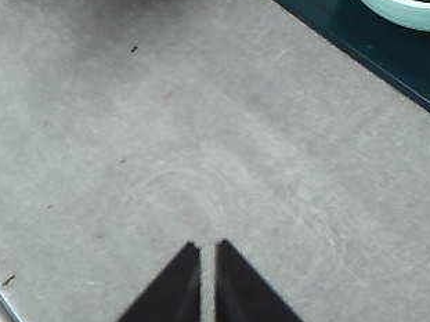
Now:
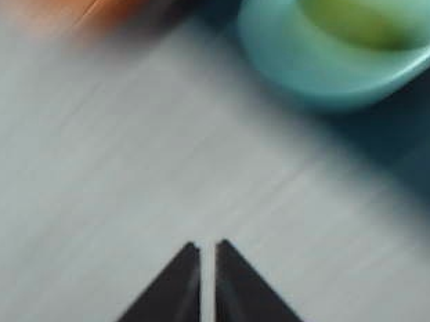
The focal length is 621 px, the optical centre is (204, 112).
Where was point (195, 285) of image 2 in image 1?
on the gripper
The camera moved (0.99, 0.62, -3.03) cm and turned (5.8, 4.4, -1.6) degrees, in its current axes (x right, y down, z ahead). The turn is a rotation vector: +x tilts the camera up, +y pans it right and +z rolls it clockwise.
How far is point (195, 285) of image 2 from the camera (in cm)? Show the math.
Same point in image 1: it moves with the camera, so can't triangulate
Depth by eye ~ 10.4 cm
